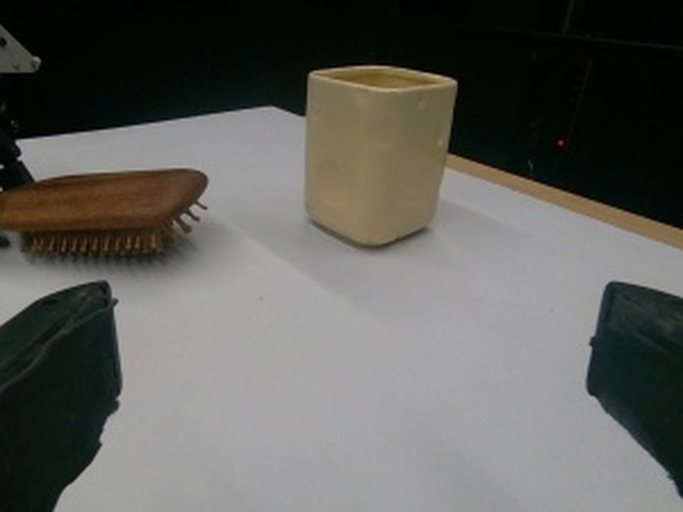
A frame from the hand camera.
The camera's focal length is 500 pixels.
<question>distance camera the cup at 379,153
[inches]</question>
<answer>12.3 inches.</answer>
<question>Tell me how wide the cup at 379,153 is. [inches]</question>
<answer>3.8 inches.</answer>
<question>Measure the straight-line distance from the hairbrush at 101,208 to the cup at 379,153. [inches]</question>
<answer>6.9 inches.</answer>
